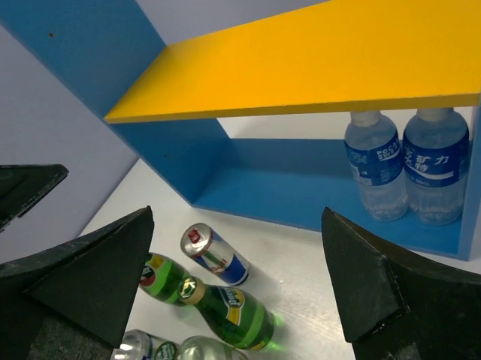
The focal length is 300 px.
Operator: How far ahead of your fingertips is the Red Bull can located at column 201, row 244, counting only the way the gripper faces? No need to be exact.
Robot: About 115 millimetres
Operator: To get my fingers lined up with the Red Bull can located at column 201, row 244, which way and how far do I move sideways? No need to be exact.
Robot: 60 millimetres left
